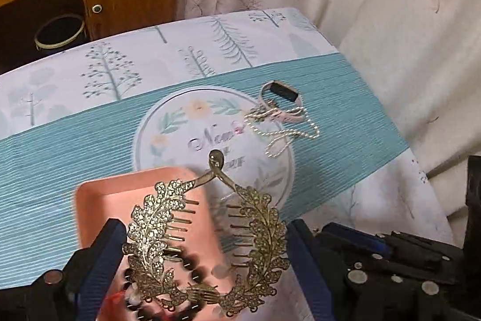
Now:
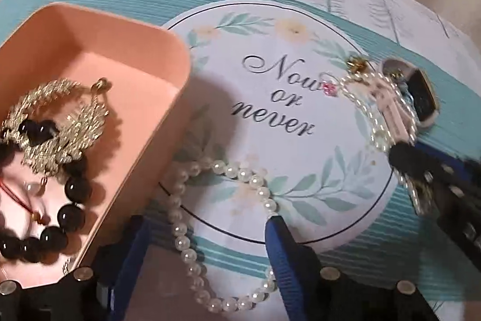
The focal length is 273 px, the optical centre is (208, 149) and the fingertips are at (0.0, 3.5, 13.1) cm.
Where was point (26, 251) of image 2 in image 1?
[188, 316]
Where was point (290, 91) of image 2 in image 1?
[221, 147]
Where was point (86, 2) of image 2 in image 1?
[62, 161]
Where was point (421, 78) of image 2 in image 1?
[278, 84]
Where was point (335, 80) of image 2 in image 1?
[240, 124]
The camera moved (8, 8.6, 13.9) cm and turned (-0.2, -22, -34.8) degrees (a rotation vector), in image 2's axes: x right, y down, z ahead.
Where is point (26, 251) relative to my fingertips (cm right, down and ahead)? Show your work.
Match in image 1: (188, 316)
Lens distortion: too large to triangulate
Depth ≈ 11.6 cm
Right of the camera ≈ -9.9 cm
Down from the camera ≈ 5.5 cm
From the fingertips = (right, down, depth) - fingertips = (-9.9, 5.5, 11.6) - (0.0, 3.5, 13.1) = (-9.9, 2.0, -1.5) cm
Between the fingers? no
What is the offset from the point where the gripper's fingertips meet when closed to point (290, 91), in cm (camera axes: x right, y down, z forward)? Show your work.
Match in image 1: (221, 147)
Lens distortion: small
With the camera's turn undone = (221, 147) rotated by (0.2, 22, 34.8) degrees = (326, 188)
Shift in y = 188 - 91 = 97 px
Pixels from centre = 188 - 149 = 39 px
Depth = (focal length × move down - pixels from centre × move ahead) / shift = (273 × 8.6 - 39 × 13.9) / 97 = (2347.8 - 542.1) / 97 = 1805.7 / 97 = 18.6 cm
Right of the camera ≈ 5.9 cm
Down from the camera ≈ -4.1 cm
From the fingertips = (right, down, depth) - fingertips = (5.9, -4.1, 18.6) - (0.0, 3.5, 13.1) = (5.9, -7.6, 5.5) cm
Between the fingers? no
